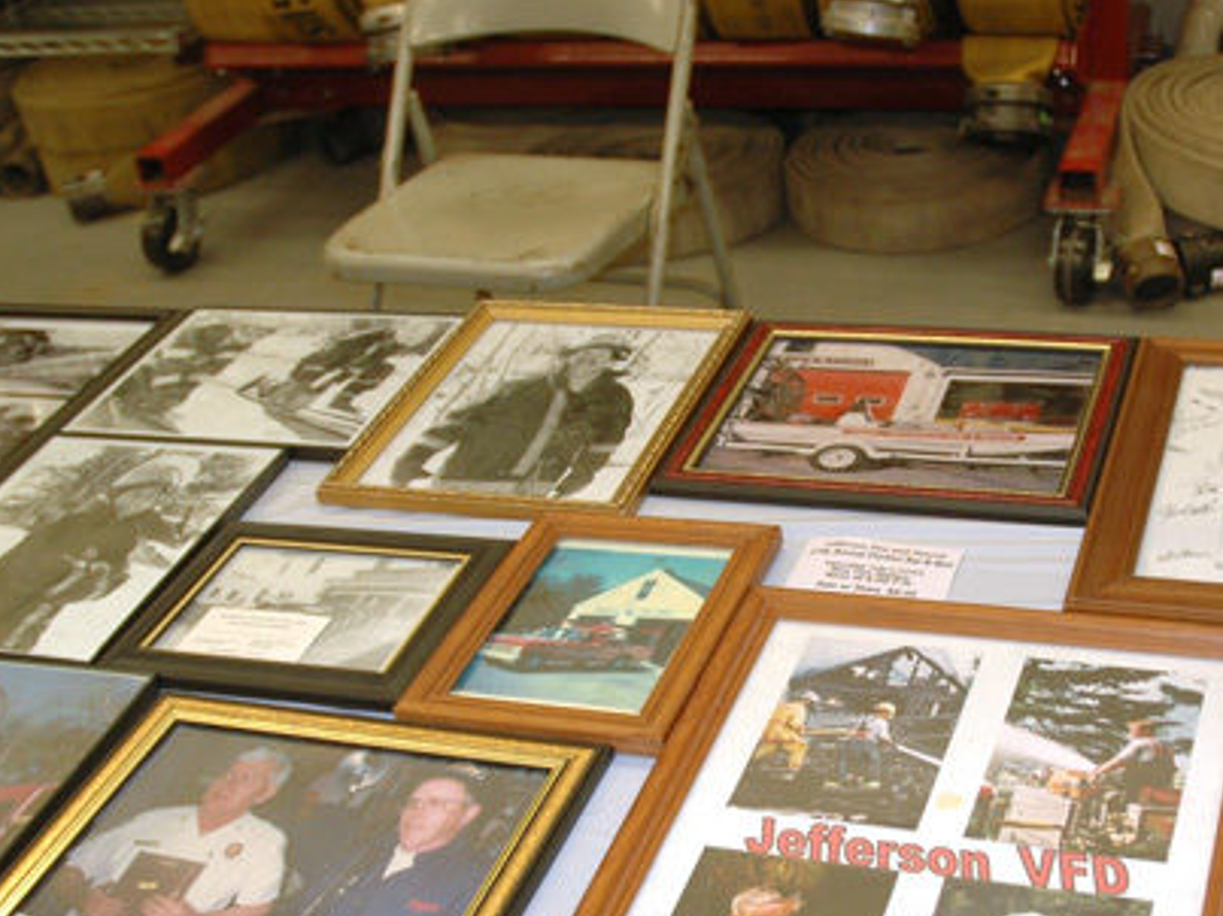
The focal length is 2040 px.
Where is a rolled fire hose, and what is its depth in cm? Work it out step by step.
Position in the image: (908, 186)
Opposite edges: (784, 180), (1042, 189)
Size in pixels = sqrt((1042 - 784)**2 + (189 - 180)**2) = 258 px
Physical size ~ 44.6 cm
Depth = focal length * physical size / size in pixels = 2040 * 44.6 / 258 = 352.7 cm
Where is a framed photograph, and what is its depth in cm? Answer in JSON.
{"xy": [927, 905], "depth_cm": 116.7}
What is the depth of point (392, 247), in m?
2.40
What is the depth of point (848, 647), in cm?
137.0
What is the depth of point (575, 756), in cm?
129.9
